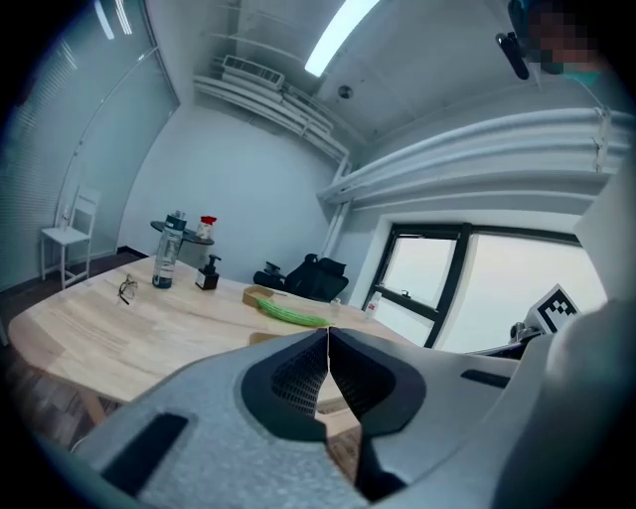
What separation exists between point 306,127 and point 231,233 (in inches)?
74.58

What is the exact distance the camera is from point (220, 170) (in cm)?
173.2

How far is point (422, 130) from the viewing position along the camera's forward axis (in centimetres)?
140.3

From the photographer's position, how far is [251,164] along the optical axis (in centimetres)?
193.8

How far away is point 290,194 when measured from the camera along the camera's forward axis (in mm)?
2278

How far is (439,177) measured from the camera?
41.28 inches

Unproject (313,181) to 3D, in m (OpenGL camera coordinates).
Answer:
(-0.134, 1.252, -2.432)

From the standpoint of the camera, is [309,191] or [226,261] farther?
[309,191]

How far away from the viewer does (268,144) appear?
200.4cm

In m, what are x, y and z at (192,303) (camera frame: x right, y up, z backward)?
(-0.412, -0.158, -0.381)

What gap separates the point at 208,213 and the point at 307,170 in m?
1.69

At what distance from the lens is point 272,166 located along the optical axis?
2.09m

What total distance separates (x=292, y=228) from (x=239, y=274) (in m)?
1.08

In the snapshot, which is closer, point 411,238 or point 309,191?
point 411,238

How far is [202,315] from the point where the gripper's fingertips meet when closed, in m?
0.45

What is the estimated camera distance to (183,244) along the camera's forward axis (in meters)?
1.64

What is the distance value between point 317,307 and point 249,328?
0.49 metres

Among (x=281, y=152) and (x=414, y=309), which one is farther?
(x=281, y=152)

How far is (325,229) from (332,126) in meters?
1.69

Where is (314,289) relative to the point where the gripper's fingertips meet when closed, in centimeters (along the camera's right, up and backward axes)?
(-7.9, -32.1, -144.0)

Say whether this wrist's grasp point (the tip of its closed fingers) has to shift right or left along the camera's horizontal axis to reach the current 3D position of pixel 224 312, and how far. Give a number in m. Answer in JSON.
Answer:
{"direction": "left", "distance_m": 0.327}

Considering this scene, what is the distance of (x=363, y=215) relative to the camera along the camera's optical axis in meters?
2.13

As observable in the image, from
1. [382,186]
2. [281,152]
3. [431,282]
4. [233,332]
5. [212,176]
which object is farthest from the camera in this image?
[281,152]

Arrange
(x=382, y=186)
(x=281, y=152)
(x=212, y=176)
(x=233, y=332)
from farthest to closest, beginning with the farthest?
(x=281, y=152)
(x=212, y=176)
(x=382, y=186)
(x=233, y=332)

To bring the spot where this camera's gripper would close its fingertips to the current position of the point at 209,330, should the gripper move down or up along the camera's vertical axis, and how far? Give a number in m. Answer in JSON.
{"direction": "down", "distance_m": 0.147}

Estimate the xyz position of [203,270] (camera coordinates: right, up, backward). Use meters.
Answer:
(-0.473, -0.067, -0.512)

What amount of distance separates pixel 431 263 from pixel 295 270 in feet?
5.79
